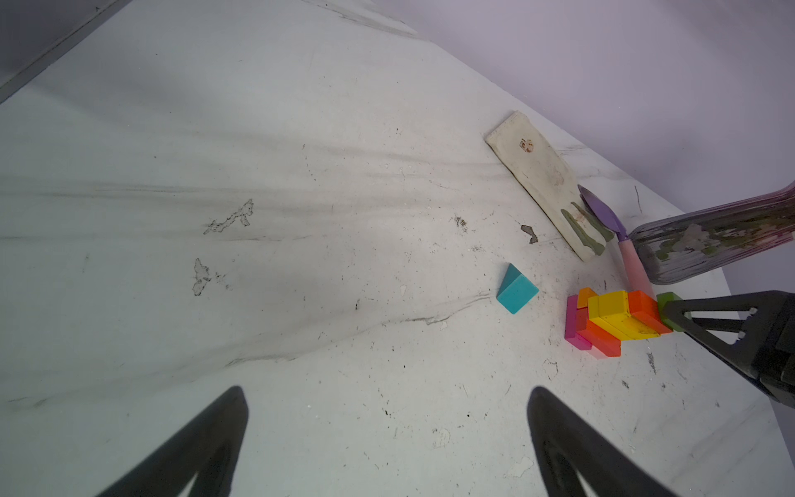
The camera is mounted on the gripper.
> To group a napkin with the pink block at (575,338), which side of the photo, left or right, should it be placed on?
right
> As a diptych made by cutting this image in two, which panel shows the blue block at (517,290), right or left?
right
